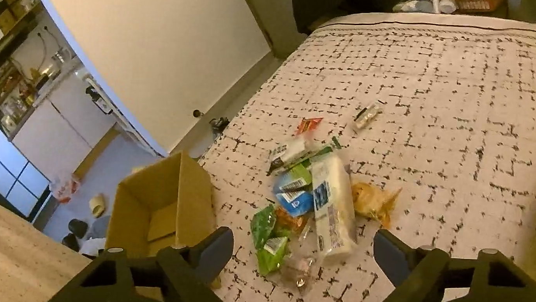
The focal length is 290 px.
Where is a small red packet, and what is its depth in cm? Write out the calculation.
Location: (309, 123)
Opposite edges: (297, 127), (322, 119)
Size in the image = sqrt((322 - 297)^2 + (127 - 119)^2) = 26 px
Physical size ≈ 4.2 cm
Distance from the camera = focal length * physical size / size in the image = 290 * 4.2 / 26 = 46.8 cm
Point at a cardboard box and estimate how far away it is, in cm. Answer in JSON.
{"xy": [163, 205], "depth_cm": 47.3}
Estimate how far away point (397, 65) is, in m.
0.477
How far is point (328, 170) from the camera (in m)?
0.325
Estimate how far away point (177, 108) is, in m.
1.361
